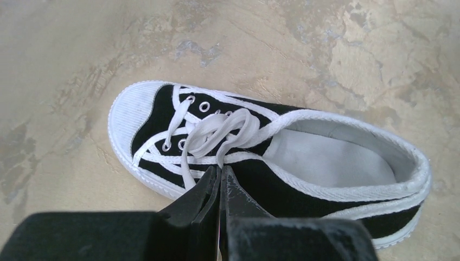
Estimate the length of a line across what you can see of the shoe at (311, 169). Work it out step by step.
True span ≈ 22.1 cm
Opposite edges: (108, 121), (426, 197)
Span in pixels = √((426 − 108)² + (197 − 121)²) = 327 px
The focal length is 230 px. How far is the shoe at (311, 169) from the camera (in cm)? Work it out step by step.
Depth = focal length × true span ÷ span in pixels = 230 × 22.1 ÷ 327 = 15.5 cm
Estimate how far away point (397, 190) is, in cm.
10.2
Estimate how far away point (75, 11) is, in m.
0.344
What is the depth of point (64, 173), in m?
0.232
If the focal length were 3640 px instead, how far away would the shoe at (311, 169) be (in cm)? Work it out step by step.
Depth = focal length × true span ÷ span in pixels = 3640 × 22.1 ÷ 327 = 246.0 cm
